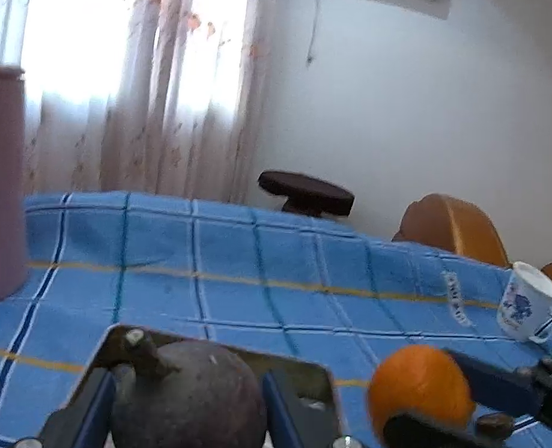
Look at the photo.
From where the picture was taken, point (300,47) is about 8 feet away.
The photo places point (481,254) at a depth of 4 feet.
In this image, the depth of point (341,97) is roughly 8 feet.
From the viewpoint of this photo, point (321,36) is 8 feet away.
Comparing point (393,387) and point (345,167), the more distant object is point (345,167).
distance from point (300,47) to point (393,387) is roughly 9 feet
Point (321,36) lies at a distance from point (273,388) of about 9 feet.
Taking depth into account, point (341,97) and point (481,254) are 5 feet apart.
